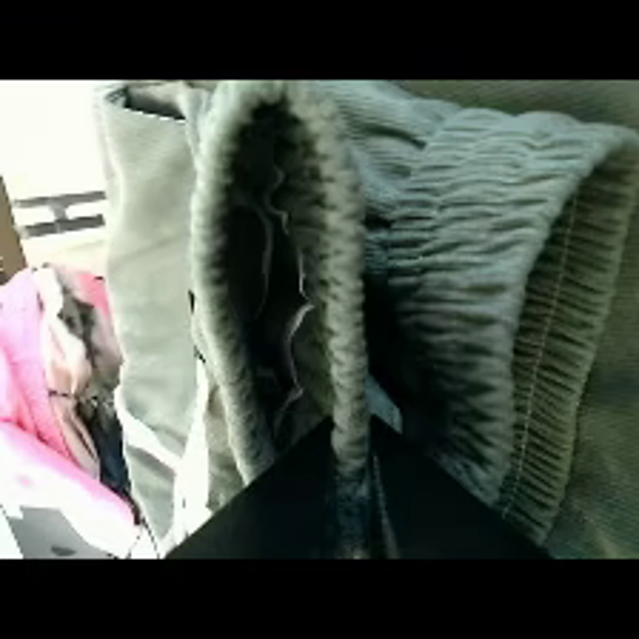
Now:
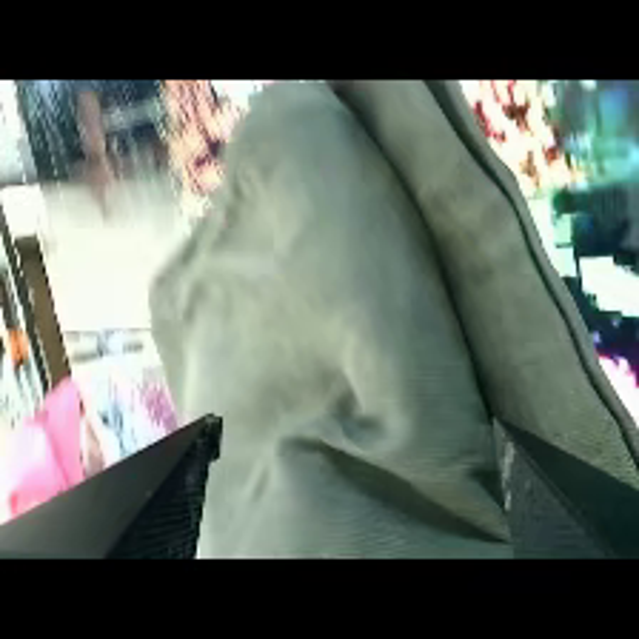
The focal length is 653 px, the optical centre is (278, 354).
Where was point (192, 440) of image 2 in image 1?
on the gripper
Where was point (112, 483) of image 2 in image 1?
on the gripper
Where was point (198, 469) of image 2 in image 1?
on the gripper
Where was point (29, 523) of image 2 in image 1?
on the gripper
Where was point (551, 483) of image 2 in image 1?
on the gripper
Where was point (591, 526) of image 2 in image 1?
on the gripper
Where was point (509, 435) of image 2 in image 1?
on the gripper
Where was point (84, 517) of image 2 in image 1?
on the gripper
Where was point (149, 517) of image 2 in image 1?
on the gripper
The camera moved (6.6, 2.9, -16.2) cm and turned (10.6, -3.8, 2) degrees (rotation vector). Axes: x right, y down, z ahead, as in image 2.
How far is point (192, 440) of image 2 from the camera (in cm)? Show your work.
Same point in image 1: it moves with the camera, so can't triangulate
Depth ≈ 14.8 cm
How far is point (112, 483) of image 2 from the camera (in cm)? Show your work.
Same point in image 1: it moves with the camera, so can't triangulate
Depth ≈ 12.6 cm
